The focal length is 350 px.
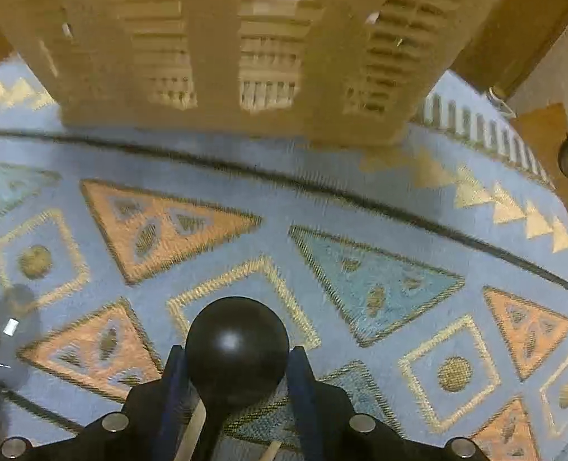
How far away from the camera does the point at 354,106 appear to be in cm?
14.4

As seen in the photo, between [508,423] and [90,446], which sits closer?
[90,446]

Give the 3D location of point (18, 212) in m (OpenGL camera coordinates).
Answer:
(-0.132, 0.014, -0.137)

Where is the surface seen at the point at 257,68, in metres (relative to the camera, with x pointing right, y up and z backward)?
(-0.008, 0.064, -0.124)

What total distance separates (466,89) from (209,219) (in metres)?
0.19

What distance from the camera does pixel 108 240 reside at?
13.9cm

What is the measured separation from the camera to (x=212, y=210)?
149 mm

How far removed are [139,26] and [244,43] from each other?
3.9 cm

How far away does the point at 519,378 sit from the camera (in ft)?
0.47

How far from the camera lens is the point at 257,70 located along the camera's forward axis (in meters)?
0.12

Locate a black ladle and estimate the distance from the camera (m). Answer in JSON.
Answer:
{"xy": [236, 343], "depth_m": 0.107}

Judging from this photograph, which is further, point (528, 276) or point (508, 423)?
point (528, 276)

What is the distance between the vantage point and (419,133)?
178 mm

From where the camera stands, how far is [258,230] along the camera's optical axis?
0.15m

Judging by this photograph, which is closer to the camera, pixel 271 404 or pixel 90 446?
pixel 90 446

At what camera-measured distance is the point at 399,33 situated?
0.331 feet

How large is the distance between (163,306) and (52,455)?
0.273 feet

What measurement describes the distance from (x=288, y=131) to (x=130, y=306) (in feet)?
0.35
